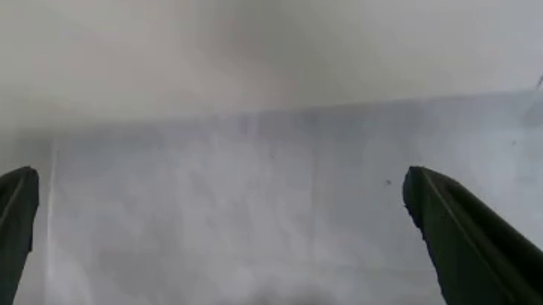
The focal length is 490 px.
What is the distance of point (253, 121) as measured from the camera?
0.83m

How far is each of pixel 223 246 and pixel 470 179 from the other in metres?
0.38

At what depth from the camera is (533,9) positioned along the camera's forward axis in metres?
0.40

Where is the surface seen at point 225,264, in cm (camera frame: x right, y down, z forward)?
(-7.8, 18.6, 80.5)

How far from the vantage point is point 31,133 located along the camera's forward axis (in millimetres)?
898

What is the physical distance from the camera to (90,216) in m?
0.92

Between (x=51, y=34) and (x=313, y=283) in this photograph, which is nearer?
(x=51, y=34)

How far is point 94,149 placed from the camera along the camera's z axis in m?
0.94

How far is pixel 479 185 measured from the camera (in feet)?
2.29

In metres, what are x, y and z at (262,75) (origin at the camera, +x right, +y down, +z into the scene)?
(-0.012, -0.083, 0.546)

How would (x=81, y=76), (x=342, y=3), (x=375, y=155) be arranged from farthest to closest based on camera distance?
(x=375, y=155) → (x=81, y=76) → (x=342, y=3)

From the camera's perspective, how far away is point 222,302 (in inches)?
31.28

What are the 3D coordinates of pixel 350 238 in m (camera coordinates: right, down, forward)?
(0.113, 0.129, 0.745)

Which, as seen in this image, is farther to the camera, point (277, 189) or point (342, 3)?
point (277, 189)

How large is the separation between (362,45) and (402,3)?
83 millimetres

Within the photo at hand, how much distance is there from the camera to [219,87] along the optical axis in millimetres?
589

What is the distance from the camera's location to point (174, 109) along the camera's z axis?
0.70 metres

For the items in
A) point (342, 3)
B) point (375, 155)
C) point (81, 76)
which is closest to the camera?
point (342, 3)

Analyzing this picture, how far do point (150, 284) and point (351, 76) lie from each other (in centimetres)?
52.8

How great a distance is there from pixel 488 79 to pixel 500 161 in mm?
181

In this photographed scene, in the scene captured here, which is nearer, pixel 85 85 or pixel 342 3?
pixel 342 3

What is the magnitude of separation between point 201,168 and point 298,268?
24.0 cm

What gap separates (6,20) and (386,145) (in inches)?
21.09
